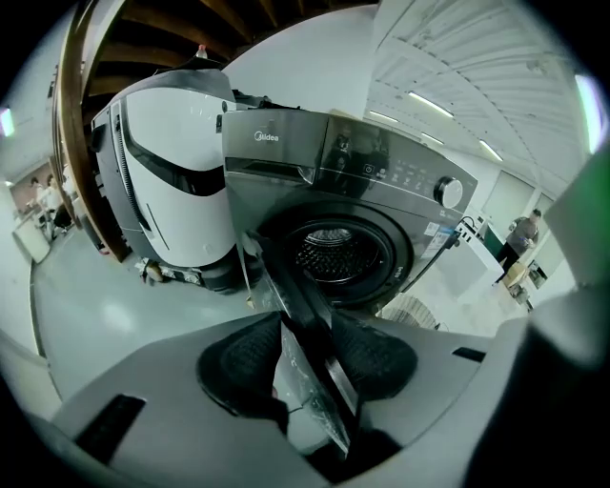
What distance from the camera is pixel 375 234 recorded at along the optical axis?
33.1 cm

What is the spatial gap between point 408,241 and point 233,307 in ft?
3.199

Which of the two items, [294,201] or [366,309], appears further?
[366,309]

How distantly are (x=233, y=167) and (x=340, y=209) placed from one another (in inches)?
9.74

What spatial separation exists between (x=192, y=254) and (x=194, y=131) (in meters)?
0.545

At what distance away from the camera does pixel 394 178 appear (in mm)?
243

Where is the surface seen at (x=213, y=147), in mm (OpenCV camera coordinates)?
(-374, -379, 468)

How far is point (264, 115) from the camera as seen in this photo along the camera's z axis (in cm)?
20.4

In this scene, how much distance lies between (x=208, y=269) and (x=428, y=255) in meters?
0.983

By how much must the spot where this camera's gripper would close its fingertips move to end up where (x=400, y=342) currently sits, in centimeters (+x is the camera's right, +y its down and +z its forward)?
(3.3, -1.0, -6.2)

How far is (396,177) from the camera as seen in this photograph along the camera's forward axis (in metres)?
0.241

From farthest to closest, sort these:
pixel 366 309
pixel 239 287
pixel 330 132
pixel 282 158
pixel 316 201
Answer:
1. pixel 239 287
2. pixel 366 309
3. pixel 316 201
4. pixel 282 158
5. pixel 330 132

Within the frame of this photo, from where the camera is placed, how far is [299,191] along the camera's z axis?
0.947ft

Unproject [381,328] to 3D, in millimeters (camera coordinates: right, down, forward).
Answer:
(38, 44, 61)

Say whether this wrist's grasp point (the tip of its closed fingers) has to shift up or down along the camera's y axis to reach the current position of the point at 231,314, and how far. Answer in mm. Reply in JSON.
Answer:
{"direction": "down", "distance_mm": 417}

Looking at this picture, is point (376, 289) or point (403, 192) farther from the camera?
point (376, 289)

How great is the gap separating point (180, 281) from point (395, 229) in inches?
49.46

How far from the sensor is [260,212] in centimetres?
33.7

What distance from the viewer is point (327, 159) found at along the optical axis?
0.241 meters

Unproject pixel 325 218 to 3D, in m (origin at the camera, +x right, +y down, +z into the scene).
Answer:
(0.046, -0.050, 0.326)

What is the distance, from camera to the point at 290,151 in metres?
0.240

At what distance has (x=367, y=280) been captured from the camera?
496 mm

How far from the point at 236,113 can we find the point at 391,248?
1.515ft

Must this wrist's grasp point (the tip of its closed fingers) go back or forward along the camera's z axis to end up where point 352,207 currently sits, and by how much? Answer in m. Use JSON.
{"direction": "forward", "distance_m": 0.184}

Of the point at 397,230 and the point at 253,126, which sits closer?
the point at 253,126

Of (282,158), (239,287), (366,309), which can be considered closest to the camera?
(282,158)

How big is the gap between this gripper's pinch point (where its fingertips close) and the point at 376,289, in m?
0.467
